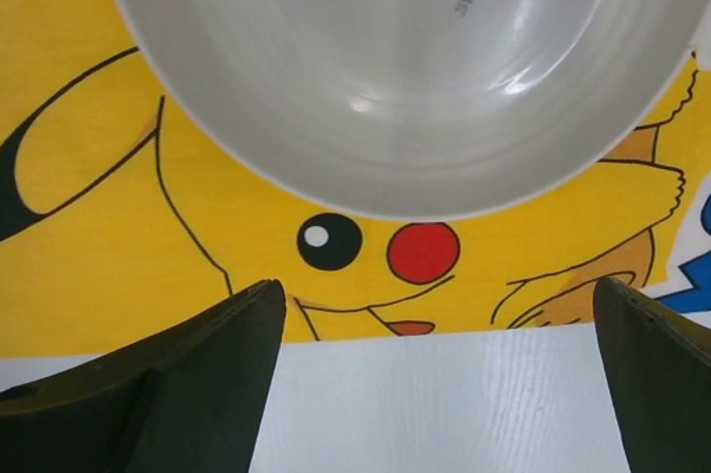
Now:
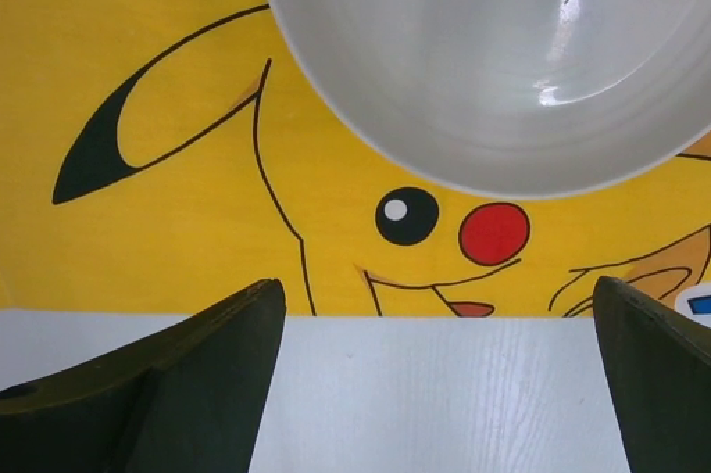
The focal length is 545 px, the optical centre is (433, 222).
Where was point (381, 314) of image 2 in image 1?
[318, 339]
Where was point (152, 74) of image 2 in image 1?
[42, 120]
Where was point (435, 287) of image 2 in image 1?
[370, 309]
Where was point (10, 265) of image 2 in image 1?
out of view
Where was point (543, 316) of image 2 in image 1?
[487, 330]
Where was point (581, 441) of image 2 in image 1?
[544, 447]
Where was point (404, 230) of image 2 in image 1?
[329, 256]
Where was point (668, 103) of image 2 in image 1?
[582, 111]
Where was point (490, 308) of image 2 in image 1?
[431, 325]
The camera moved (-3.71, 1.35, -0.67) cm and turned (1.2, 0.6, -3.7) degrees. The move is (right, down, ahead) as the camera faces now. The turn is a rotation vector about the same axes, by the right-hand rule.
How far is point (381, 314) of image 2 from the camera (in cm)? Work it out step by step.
In image 1: (318, 339)
Lens distortion: small
With the camera's turn undone = (318, 339) rotated by (-1.2, -0.6, 3.7) degrees = (304, 343)
Disparity in x = 304 - 381 = -77 px
Pixels from centre = 304 - 433 = -129 px
Depth = (focal length * move right - pixels from centre * move ahead) / disparity = (545 * (-3.71) - (-129) * (-0.67)) / (-77) = (-2021.95 - 86.43) / (-77) = -2108.38 / (-77) = 27.4 cm
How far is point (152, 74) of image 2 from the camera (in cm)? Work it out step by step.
In image 1: (42, 120)
Lens distortion: small
With the camera's turn undone = (42, 120) rotated by (-1.2, -0.6, 3.7) degrees = (42, 106)
Disparity in x = 42 - 152 = -110 px
Pixels from centre = 42 - 433 = -391 px
Depth = (focal length * move right - pixels from centre * move ahead) / disparity = (545 * (-3.71) - (-391) * (-0.67)) / (-110) = (-2021.95 - 261.97) / (-110) = -2283.92 / (-110) = 20.8 cm
